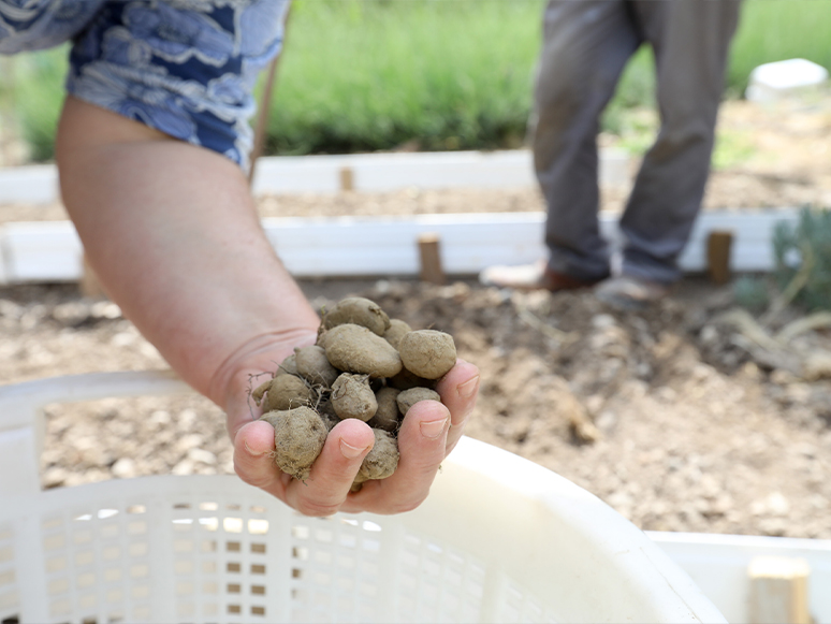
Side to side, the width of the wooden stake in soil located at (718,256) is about 0.05 m.
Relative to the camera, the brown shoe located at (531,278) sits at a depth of 2.32 m.
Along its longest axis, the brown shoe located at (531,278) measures 0.26 m.
